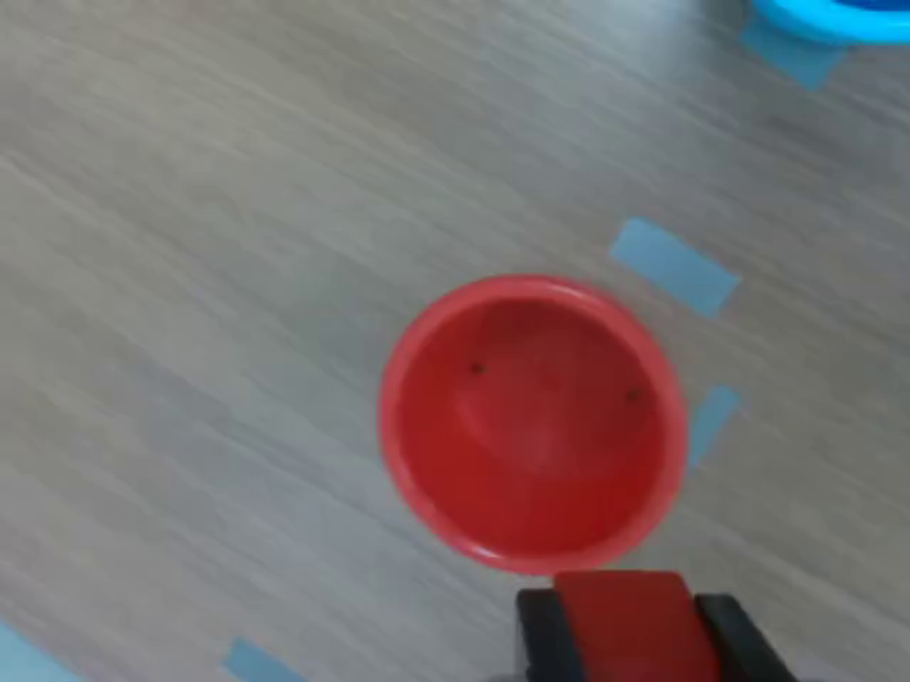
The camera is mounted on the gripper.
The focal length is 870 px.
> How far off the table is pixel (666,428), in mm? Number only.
72
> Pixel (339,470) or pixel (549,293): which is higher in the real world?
pixel (549,293)
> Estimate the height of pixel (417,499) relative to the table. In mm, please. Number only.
73
